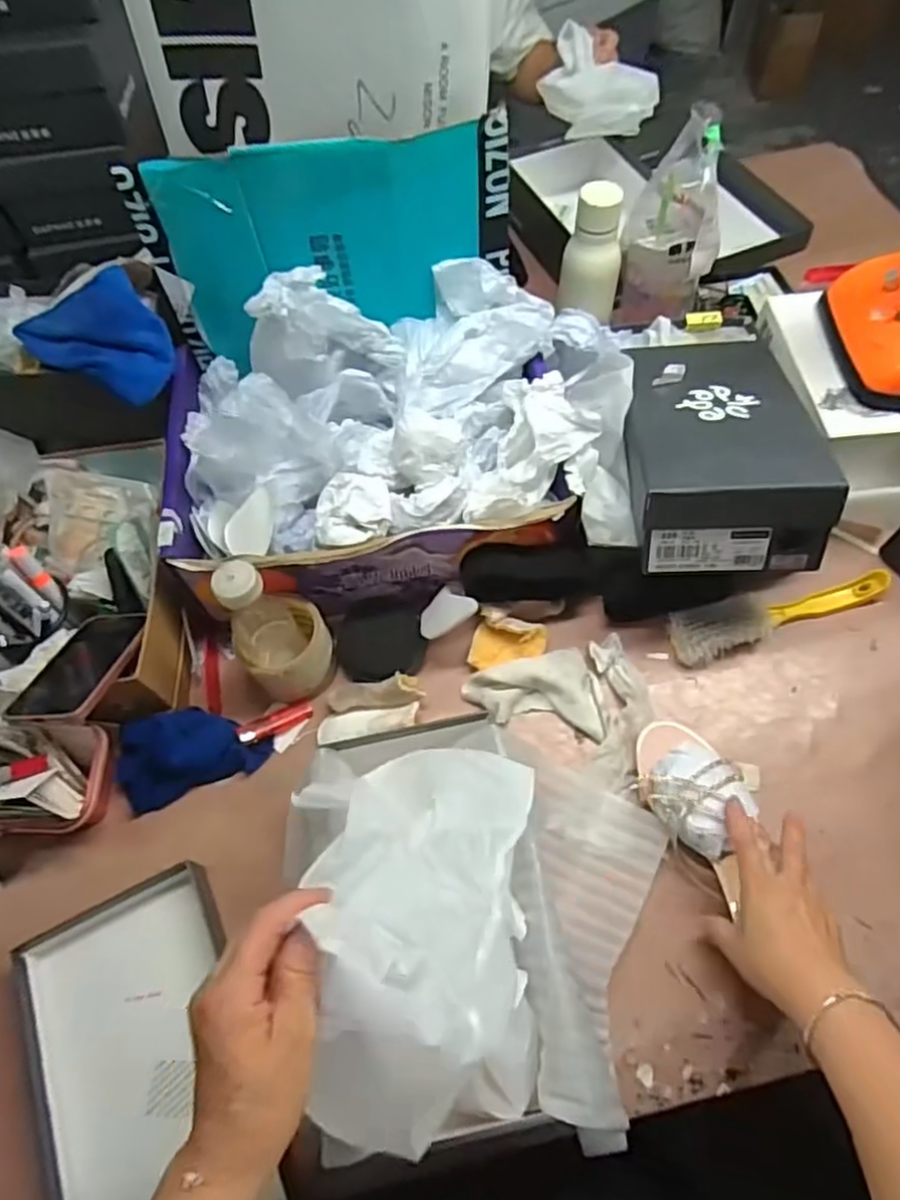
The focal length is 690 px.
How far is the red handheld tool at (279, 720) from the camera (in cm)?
69.5
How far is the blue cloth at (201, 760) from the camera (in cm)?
67.1
